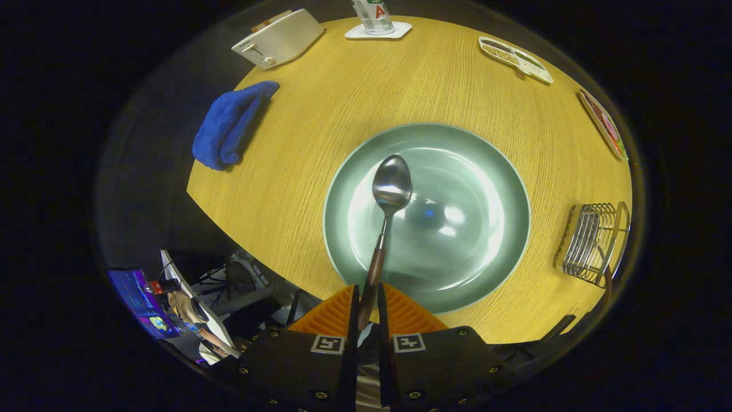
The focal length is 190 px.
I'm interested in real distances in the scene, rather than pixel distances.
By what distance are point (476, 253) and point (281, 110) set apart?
0.36 metres

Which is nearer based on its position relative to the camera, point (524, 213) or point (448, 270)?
point (524, 213)

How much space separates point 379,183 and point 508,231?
0.15 metres

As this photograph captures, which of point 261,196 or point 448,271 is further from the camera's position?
point 261,196

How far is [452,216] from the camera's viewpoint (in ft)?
0.58

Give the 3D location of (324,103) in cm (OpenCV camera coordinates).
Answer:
(-6.7, -18.1, 22.0)

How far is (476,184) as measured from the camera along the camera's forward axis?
0.552 ft

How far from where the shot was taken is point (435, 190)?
0.18 metres

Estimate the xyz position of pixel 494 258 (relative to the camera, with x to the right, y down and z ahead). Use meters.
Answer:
(0.129, 0.054, 0.160)

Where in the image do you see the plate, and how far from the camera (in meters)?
[503, 171], 0.147 meters

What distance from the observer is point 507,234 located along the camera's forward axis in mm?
155

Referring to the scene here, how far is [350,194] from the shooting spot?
0.20 m

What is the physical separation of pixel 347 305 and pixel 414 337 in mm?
56

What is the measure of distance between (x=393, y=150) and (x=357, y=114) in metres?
0.09

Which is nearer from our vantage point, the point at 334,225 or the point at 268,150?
the point at 334,225

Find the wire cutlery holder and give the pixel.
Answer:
[595, 243]

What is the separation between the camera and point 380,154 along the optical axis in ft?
0.61

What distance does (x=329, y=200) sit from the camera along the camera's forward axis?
0.18m

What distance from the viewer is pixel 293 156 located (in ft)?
0.75
